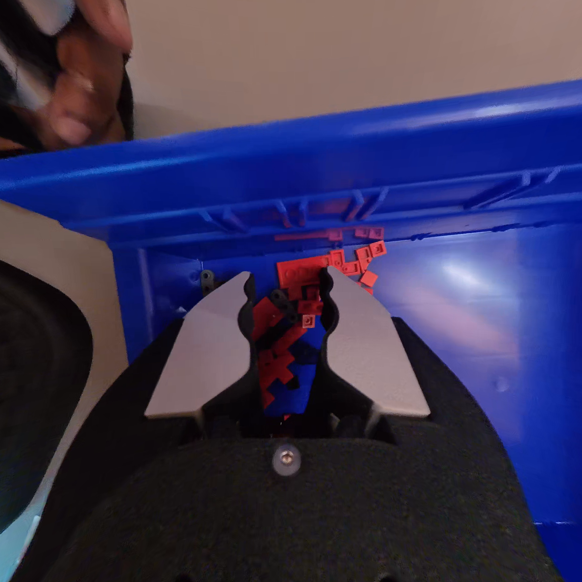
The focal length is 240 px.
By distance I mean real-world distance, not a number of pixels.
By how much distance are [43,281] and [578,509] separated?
0.36 metres

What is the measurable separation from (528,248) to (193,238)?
0.605 ft

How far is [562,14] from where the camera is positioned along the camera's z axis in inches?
5.46

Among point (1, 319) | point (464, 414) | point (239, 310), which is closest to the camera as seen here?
point (464, 414)

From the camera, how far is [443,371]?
0.07m

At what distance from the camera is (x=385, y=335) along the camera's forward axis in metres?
0.08

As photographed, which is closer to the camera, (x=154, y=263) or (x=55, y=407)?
(x=154, y=263)

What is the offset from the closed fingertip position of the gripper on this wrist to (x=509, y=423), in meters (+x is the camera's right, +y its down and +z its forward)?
(0.135, 0.091, 0.006)

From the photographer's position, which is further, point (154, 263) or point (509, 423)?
point (509, 423)

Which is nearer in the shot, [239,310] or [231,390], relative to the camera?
[231,390]

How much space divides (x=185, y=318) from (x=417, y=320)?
13.0cm

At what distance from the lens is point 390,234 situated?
4.94 inches

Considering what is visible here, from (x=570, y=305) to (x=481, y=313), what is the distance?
50 millimetres

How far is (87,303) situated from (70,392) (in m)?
0.06

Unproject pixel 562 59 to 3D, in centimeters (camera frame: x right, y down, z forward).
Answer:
(15.6, -13.4, 14.1)

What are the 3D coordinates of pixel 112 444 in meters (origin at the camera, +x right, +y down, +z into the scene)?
(-0.041, 0.035, 0.056)

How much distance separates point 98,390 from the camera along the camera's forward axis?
160 mm

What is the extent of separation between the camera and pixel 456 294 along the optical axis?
5.79 inches

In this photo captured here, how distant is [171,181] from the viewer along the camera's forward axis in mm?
56

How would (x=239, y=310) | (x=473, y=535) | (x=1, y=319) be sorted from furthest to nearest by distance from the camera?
(x=1, y=319)
(x=239, y=310)
(x=473, y=535)

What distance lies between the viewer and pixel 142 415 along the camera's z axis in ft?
0.20

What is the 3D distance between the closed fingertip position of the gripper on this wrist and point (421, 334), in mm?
89

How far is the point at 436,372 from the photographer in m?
0.07

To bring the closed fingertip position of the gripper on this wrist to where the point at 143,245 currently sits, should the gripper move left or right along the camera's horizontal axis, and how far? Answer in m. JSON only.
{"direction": "left", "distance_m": 0.059}

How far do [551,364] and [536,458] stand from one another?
0.193 ft

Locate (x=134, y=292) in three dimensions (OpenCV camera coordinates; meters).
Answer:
(-0.067, 0.001, 0.105)
